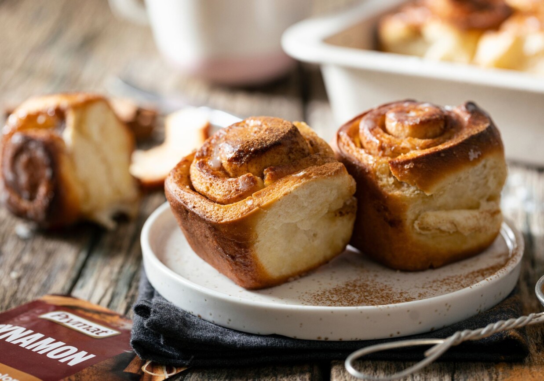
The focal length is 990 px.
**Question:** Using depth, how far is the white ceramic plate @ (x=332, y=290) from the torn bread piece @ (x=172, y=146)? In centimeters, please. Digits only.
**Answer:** 23.8

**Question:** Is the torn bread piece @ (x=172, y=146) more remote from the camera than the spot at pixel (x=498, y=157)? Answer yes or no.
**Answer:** yes

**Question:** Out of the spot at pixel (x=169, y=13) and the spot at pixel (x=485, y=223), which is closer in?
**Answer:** spot at pixel (x=485, y=223)

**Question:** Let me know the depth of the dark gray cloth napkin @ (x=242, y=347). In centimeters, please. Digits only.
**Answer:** 40.8

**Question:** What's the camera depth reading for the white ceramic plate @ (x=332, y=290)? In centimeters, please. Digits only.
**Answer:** 43.0

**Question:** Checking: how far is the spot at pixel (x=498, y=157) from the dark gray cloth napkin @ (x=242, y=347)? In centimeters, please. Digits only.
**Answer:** 14.2

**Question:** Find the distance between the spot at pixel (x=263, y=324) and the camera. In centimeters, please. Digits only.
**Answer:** 41.1

